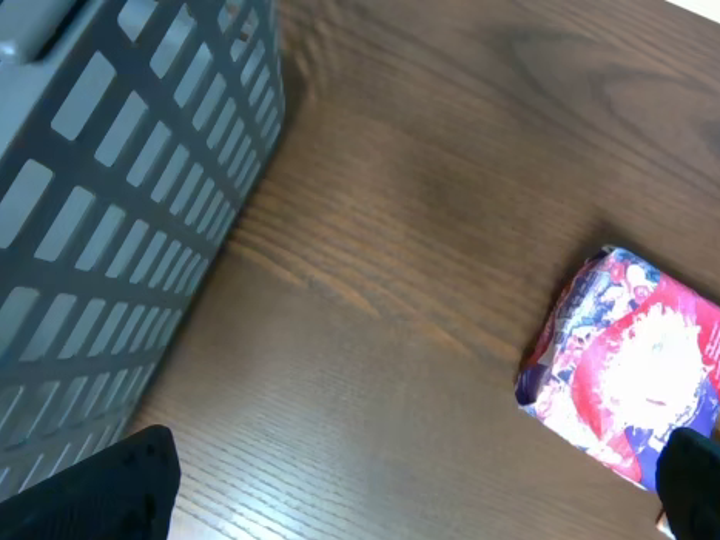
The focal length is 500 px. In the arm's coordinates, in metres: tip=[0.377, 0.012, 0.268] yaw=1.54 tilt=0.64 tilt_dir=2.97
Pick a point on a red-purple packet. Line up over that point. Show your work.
Red-purple packet: at (634, 364)
Going straight down, the gripper lands at: (375, 391)
Error right in the image ≈ 0.164 m
Error up in the image ≈ 0.020 m
Image right, in the arm's axes = (cos(yaw), sin(yaw)) = (cos(1.54), sin(1.54)) = (0.031, 1.000)
Image up, in the arm's axes = (-sin(yaw), cos(yaw)) = (-1.000, 0.031)
Move = error right × image right + error up × image up = 0.164 × (0.031, 1.000) + 0.020 × (-1.000, 0.031) = (-0.015, 0.165) m
New position = tip + move = (0.377, 0.012) + (-0.015, 0.165) = (0.362, 0.177) m
Length of the move = √((-0.015)² + 0.165²) = 0.166 m
Lined up before the move (within 0.02 m)? 0.166 ≥ 0.02, so no
